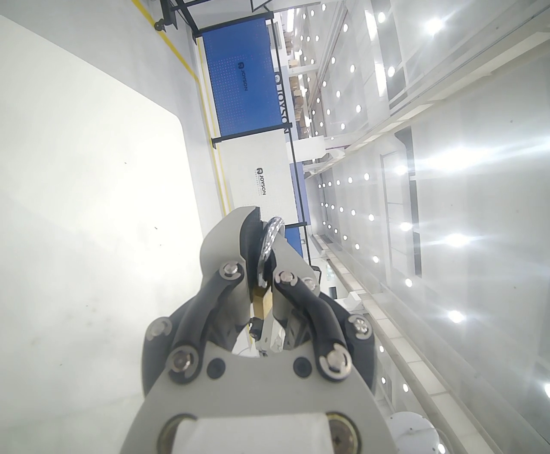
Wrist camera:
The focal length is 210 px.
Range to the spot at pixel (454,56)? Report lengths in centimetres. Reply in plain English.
The spot at pixel (454,56) is at a depth of 318.0 centimetres.
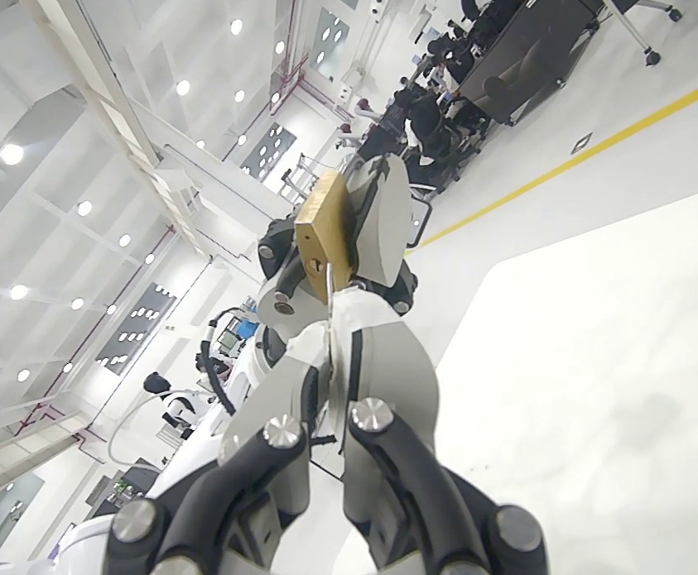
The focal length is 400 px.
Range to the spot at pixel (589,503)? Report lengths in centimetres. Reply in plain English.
The spot at pixel (589,503) is at a depth of 32.5 centimetres.
